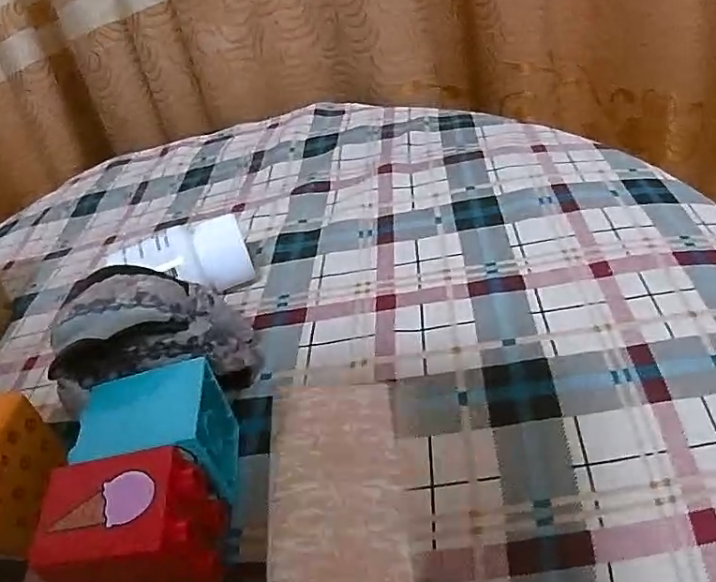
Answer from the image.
| the spot at pixel (x=47, y=263) distance from lens | 323 millimetres. |
| 3D distance between the spot at pixel (x=387, y=468) and the spot at pixel (x=45, y=112) | 499 millimetres. |
| the spot at pixel (x=596, y=463) distance to camera | 137 millimetres. |
| the spot at pixel (x=35, y=493) camera range | 149 millimetres. |
| distant one of the spot at pixel (x=343, y=95), the spot at pixel (x=603, y=207) | The spot at pixel (x=343, y=95). |
| camera-to-spot at pixel (x=387, y=468) distance | 105 millimetres. |
